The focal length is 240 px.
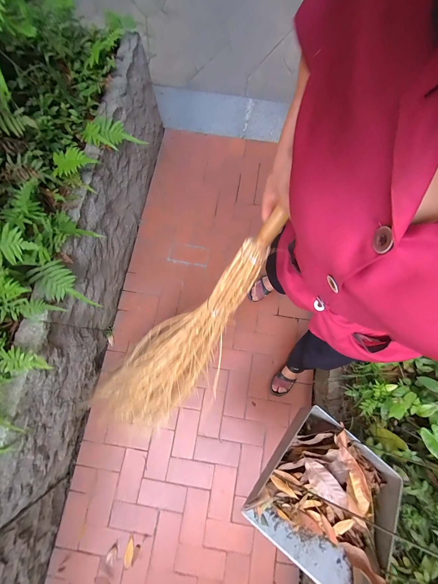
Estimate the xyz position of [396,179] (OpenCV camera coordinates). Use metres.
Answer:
(0.116, -0.074, 0.158)

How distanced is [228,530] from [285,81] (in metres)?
2.288

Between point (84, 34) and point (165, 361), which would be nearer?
point (165, 361)

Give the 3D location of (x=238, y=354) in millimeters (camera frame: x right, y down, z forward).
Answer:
(89, 295, 1134)

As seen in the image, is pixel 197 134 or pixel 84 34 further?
pixel 197 134

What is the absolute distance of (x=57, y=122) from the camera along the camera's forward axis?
0.814m

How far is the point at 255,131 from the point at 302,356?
4.185ft

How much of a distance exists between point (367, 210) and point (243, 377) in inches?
40.05

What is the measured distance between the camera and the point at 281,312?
1190mm

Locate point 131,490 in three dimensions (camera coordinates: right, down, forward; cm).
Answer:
(-36.2, 82.3, 100.1)

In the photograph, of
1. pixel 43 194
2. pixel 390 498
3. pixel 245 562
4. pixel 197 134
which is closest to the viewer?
pixel 390 498

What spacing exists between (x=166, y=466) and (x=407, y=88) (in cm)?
127.4

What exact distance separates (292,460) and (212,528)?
0.587m

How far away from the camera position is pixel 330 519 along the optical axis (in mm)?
626

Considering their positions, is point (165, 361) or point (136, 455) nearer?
point (165, 361)

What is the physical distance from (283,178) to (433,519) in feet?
3.212

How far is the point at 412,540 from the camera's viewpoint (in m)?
0.748

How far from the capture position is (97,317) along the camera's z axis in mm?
1032

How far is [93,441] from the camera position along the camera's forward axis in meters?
1.028

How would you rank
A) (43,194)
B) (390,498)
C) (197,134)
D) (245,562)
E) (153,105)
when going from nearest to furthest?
(390,498) < (43,194) < (245,562) < (153,105) < (197,134)

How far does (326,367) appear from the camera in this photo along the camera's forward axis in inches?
32.66

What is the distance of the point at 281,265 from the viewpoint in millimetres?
484

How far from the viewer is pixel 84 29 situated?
864 millimetres
